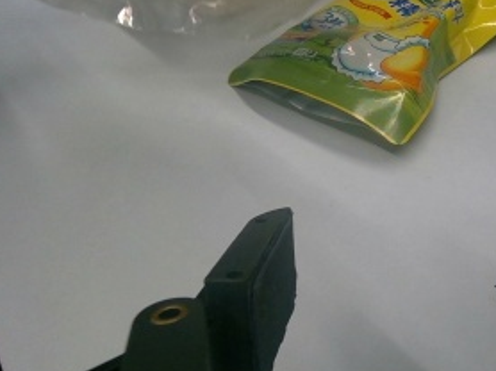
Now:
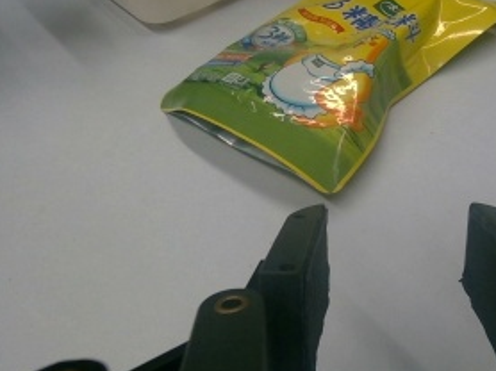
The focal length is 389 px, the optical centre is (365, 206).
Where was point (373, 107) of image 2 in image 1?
[428, 76]
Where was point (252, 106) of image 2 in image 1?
[323, 74]
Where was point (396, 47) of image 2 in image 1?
[445, 26]
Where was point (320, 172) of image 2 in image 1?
[389, 126]
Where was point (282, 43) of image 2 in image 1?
[337, 26]
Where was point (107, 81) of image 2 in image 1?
[175, 61]
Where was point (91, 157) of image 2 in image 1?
[171, 123]
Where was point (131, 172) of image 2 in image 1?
[209, 134]
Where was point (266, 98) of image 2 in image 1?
[336, 68]
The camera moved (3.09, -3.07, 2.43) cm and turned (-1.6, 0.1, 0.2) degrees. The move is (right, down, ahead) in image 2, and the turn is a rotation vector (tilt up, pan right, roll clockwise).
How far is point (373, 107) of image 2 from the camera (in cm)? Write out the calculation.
In image 1: (428, 76)
Lens distortion: small
Corrected for the turn = (428, 76) rotated by (1.6, -0.1, -0.2) degrees = (427, 64)
Parallax in x = 427 − 373 = 54 px
Pixels from centre = 427 − 365 = 62 px
Depth = (focal length × move right − pixels from centre × move ahead) ÷ parallax = (389 × 3.09 − 62 × 2.43) ÷ 54 = (1202.01 − 150.66) ÷ 54 = 1051.35 ÷ 54 = 19.5 cm
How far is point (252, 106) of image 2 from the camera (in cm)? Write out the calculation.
In image 1: (323, 74)
Lens distortion: small
Corrected for the turn = (323, 74) rotated by (1.6, -0.1, -0.2) degrees = (321, 62)
Parallax in x = 321 − 252 = 69 px
Pixels from centre = 321 − 365 = -44 px
Depth = (focal length × move right − pixels from centre × move ahead) ÷ parallax = (389 × 3.09 − (-44) × 2.43) ÷ 69 = (1202.01 − (-106.92)) ÷ 69 = 1308.93 ÷ 69 = 19.0 cm
